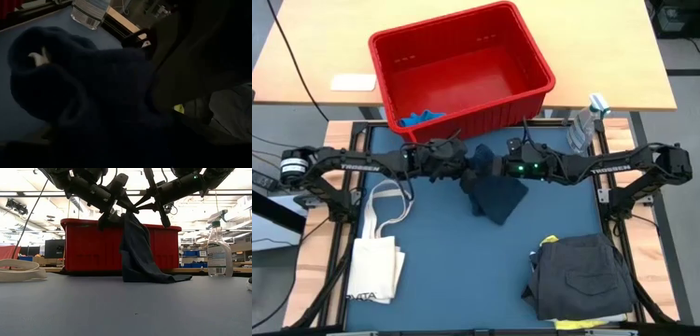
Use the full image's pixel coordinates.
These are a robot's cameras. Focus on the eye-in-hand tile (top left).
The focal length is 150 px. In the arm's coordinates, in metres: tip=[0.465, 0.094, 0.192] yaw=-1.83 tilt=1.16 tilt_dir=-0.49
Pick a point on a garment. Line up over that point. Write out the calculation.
Garment: at (98, 93)
Where the gripper would land: (123, 111)
Gap right in the image ~ -0.027 m
Gap up in the image ~ -0.007 m (measured in the arm's xy plane; from this camera angle, the point appears above the landing spot)
Image right, in the arm's axes = (cos(yaw), sin(yaw)) = (cos(-1.83), sin(-1.83)) = (-0.256, -0.967)
Image up, in the arm's axes = (-sin(yaw), cos(yaw)) = (0.967, -0.256)
Move = gap right * image right + gap up * image up = -0.027 * (-0.256, -0.967) + (-0.007) * (0.967, -0.256) = (0.000, 0.028) m
New position = tip + move = (0.465, 0.094) + (0.000, 0.028) = (0.465, 0.122) m
Length of the move = sqrt(0.000**2 + 0.028**2) = 0.028 m
Lined up before moving (within 0.02 m)? 0.028 >= 0.02, so no
